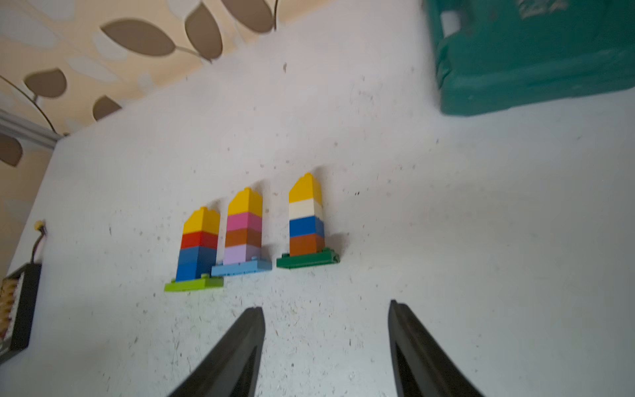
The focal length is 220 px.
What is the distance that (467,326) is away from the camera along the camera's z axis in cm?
19.8

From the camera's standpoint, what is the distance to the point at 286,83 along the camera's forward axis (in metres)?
0.378

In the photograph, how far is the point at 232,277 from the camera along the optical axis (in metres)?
0.289

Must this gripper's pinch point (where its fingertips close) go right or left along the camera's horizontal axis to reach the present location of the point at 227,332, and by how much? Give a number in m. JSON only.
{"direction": "left", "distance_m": 0.034}

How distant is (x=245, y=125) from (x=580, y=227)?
1.380 ft

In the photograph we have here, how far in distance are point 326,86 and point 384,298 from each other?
11.27 inches

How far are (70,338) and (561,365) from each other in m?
0.611

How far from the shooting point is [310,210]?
0.253 m

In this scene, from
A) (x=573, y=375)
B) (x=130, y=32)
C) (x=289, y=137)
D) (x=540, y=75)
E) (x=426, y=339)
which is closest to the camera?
(x=426, y=339)

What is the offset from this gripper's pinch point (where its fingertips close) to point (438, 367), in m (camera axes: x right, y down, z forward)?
(0.030, -0.007, -0.036)

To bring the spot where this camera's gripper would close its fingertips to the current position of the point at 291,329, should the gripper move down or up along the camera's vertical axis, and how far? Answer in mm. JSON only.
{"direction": "down", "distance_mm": 89}

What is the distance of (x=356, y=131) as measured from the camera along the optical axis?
301mm

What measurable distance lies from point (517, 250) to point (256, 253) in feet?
0.887

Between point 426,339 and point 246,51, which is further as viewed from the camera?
point 246,51

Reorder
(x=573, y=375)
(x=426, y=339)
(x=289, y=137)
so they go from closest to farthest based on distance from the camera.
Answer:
(x=426, y=339)
(x=573, y=375)
(x=289, y=137)

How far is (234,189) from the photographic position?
338 millimetres

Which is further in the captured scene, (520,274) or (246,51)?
(246,51)

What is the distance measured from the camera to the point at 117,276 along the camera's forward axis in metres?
0.358

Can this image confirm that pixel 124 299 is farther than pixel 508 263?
Yes

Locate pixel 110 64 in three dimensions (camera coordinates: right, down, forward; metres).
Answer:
(-0.439, -0.251, 0.460)

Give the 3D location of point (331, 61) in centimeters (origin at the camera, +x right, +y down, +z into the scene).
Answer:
(1.5, -20.0, 36.0)

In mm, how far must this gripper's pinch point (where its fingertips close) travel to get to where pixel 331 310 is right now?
157

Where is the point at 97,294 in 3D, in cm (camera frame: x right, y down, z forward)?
(-36.4, 15.2, 36.0)

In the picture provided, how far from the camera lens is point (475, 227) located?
0.723 feet

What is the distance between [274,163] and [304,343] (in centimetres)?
21.8

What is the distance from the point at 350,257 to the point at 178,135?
39.8 centimetres

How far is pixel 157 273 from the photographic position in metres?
0.333
